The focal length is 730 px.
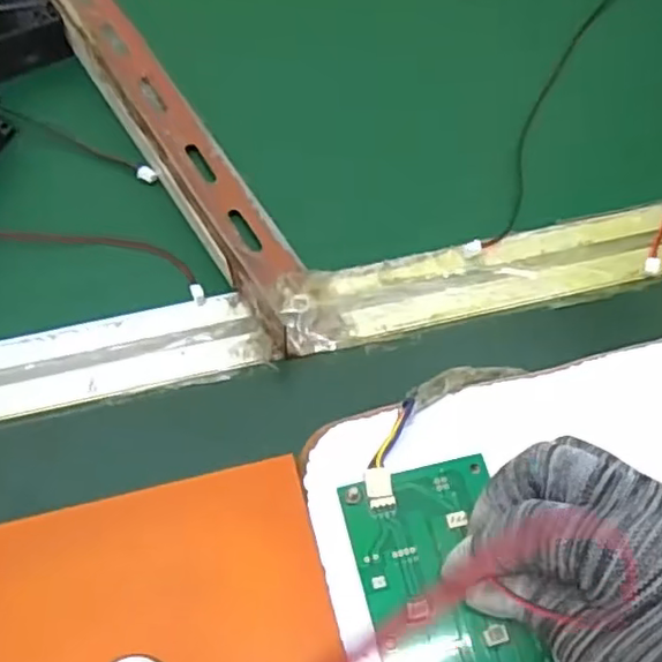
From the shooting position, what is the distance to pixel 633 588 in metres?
0.218

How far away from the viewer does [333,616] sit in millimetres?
278

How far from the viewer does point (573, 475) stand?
9.86 inches

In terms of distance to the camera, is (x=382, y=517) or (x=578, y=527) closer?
(x=578, y=527)

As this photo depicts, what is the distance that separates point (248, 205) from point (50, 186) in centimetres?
11.0

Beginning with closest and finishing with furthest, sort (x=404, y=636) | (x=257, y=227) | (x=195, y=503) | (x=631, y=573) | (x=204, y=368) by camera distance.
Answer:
(x=631, y=573) → (x=404, y=636) → (x=195, y=503) → (x=204, y=368) → (x=257, y=227)

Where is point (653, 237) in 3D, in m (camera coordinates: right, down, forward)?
(0.170, -0.048, 0.392)

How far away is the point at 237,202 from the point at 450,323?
13.2 centimetres

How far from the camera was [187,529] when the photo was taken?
0.299 m

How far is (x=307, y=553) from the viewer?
29.2 cm

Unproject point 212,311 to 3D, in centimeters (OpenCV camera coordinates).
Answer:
(-5.9, -0.7, 37.4)

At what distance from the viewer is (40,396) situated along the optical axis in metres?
0.350

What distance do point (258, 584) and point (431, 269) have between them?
0.187 metres

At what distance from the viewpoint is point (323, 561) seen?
29.0 cm

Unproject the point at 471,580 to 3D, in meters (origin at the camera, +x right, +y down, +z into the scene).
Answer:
(0.053, 0.094, 0.263)

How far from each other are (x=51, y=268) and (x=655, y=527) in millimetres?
331

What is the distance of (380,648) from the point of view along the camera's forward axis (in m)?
0.273

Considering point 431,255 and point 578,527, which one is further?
point 431,255

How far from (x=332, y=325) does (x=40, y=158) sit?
19.3cm

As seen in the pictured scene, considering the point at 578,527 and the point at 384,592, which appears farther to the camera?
the point at 384,592

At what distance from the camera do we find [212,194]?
40.6 cm

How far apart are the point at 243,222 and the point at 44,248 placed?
0.361 ft

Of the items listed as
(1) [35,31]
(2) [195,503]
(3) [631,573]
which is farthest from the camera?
(1) [35,31]
